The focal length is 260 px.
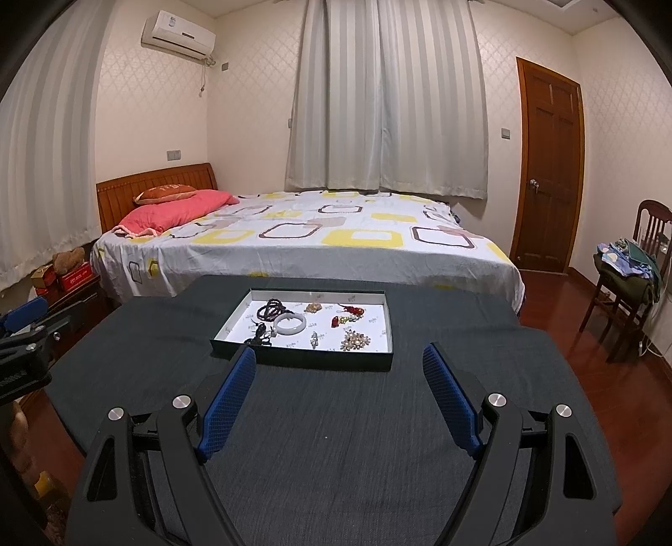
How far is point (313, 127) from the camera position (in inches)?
71.53

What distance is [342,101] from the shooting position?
1.663 meters

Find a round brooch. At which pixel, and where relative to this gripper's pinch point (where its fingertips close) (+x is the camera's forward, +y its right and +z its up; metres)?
[356,340], offset (0.336, 0.029, -0.071)

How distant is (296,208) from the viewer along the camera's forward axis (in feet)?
4.633

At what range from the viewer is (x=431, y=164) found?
1.753 meters

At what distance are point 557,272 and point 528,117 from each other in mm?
1546

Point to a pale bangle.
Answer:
(291,324)

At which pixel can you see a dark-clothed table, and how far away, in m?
(336, 420), 0.317 m

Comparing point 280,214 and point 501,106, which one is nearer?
point 280,214

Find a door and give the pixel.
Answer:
[548,168]

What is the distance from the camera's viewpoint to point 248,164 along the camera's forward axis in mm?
2102

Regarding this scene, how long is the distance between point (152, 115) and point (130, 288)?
1464 millimetres

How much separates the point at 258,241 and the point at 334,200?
3.123 feet

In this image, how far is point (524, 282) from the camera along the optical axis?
71.59 inches

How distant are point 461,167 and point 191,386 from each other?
2120 millimetres

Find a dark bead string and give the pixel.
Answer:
[271,310]

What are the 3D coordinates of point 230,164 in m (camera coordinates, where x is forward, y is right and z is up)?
(2.121, -1.045, 1.123)

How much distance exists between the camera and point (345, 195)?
1.886 meters

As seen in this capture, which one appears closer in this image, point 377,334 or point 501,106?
point 377,334

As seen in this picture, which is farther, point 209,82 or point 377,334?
point 209,82

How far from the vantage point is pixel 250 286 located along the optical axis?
0.729 metres

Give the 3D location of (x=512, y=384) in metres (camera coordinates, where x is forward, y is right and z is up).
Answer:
(0.337, 0.290, -0.173)

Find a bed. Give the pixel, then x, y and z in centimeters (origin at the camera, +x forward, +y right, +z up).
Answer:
[294,240], at (84.2, -15.0, 14.0)
